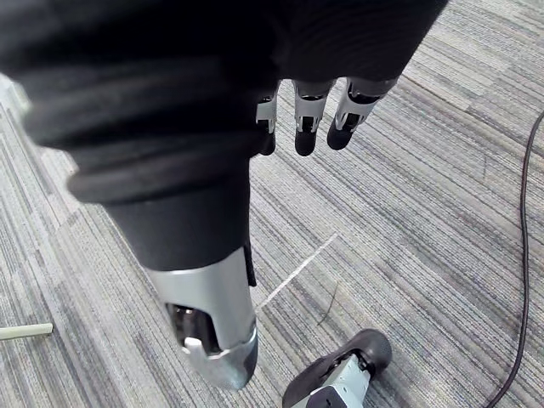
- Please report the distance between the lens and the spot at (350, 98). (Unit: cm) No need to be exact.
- 13 cm.
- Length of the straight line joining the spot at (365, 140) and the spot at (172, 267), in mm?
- Roughly 542 mm in a straight line.
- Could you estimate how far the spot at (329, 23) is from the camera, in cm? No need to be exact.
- Somewhere near 6 cm.
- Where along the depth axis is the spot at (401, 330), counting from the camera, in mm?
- Maybe 410 mm.
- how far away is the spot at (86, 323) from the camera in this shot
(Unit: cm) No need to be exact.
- That's 56 cm.
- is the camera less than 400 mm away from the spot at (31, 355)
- No.
